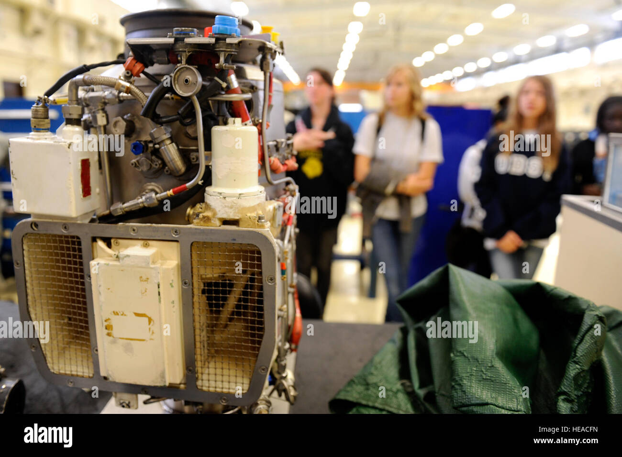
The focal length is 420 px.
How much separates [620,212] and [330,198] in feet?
4.57

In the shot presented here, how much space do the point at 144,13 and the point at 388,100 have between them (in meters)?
1.63

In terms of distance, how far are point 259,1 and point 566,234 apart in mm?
7002

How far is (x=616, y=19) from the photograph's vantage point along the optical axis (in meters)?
7.49

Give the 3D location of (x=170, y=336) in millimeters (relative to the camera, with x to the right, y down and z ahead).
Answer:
(-277, 212, 821)

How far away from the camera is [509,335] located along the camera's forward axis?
3.09ft

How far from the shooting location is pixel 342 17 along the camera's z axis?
27.3 ft

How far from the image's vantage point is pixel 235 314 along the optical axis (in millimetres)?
906

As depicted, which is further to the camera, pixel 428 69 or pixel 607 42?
pixel 428 69

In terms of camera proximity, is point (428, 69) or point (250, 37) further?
point (428, 69)

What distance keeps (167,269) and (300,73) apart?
56.9ft

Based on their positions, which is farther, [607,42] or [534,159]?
[607,42]

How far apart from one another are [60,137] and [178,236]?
306mm

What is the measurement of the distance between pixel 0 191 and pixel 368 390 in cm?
345

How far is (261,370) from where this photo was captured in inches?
32.4

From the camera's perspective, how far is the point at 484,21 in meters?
8.42

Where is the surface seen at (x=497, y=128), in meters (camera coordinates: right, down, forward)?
(1.07, -0.58, 2.39)

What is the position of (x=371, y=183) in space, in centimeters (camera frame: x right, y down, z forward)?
(32, -24, 223)

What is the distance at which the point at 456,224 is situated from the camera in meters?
2.81

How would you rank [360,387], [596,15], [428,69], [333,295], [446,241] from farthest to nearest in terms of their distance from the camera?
[428,69] > [596,15] > [333,295] > [446,241] > [360,387]

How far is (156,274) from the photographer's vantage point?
2.58ft

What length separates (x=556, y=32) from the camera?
884 centimetres

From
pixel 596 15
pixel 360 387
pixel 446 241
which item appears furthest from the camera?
pixel 596 15
